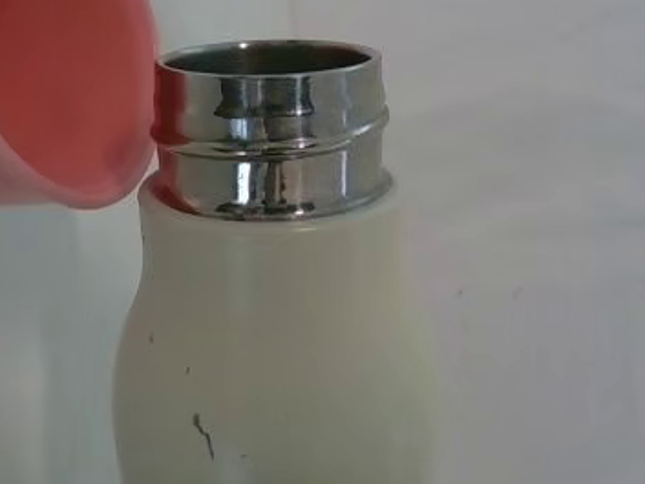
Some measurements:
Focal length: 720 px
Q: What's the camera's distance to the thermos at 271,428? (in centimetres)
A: 11.9
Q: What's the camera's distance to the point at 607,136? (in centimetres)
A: 45.5
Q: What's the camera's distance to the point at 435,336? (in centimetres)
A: 48.8
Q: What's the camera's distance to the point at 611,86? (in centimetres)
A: 45.5
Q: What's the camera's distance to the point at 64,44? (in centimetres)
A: 16.1
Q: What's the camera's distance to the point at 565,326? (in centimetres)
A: 46.1
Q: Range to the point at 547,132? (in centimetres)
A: 46.7
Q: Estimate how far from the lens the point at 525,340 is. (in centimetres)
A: 46.9
